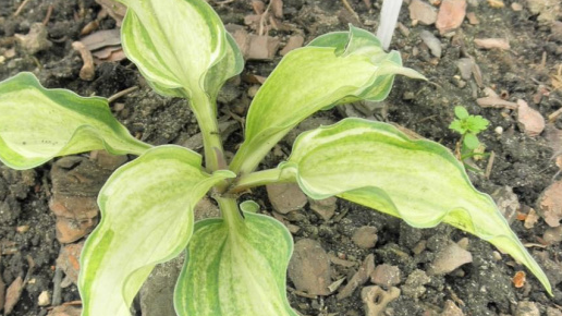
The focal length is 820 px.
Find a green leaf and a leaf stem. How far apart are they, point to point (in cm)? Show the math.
Green leaf: pixel (400, 182), depth ≈ 37.2 cm
Leaf stem: pixel (208, 130), depth ≈ 42.1 cm
Gap across the image ≈ 9.2 cm
Depth gap = 42.1 − 37.2 = 4.9 cm
Straight-line distance = √(gap across the image² + depth gap²) = √(9.2² + 4.9²) = 10.4 cm
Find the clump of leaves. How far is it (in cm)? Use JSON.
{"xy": [468, 132], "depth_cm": 44.1}
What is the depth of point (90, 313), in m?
0.338
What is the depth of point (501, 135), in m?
0.465
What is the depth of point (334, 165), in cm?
38.5
